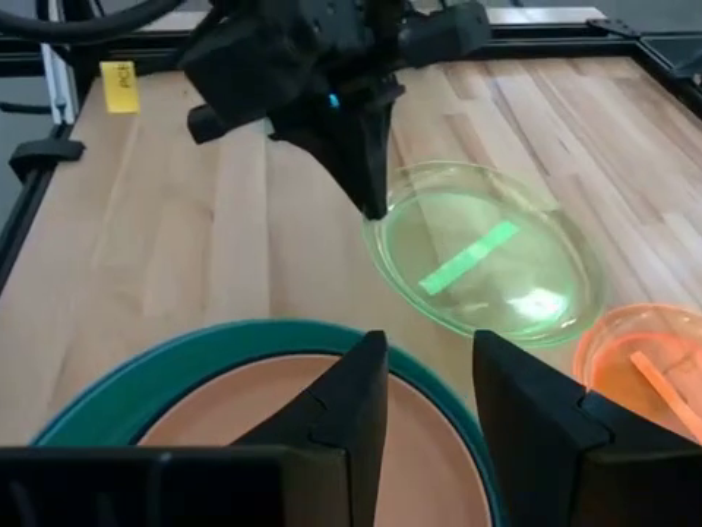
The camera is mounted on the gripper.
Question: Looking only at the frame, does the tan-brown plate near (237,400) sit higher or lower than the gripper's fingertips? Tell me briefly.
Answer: In the frame, the tan-brown plate near (237,400) appears lower than the gripper's fingertips.

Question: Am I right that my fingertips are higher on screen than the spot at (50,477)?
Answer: Yes.

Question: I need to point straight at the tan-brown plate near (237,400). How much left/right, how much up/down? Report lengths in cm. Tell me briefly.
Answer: The offset is 9.8 centimeters to the left and 10.9 centimeters down.

